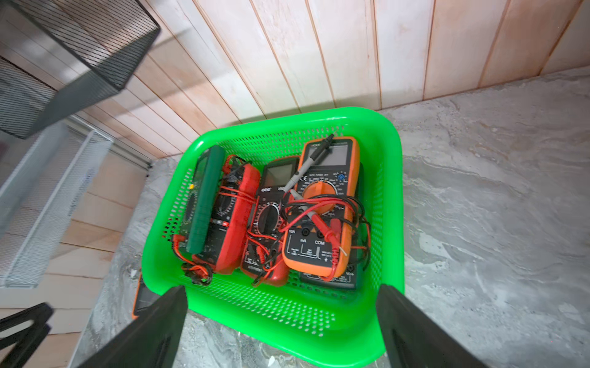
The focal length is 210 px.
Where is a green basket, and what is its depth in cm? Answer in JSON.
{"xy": [320, 323], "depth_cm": 21.4}
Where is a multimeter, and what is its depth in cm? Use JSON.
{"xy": [330, 177], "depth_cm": 26.8}
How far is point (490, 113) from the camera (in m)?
0.291
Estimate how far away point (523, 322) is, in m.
0.202
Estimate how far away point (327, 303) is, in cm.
26.4
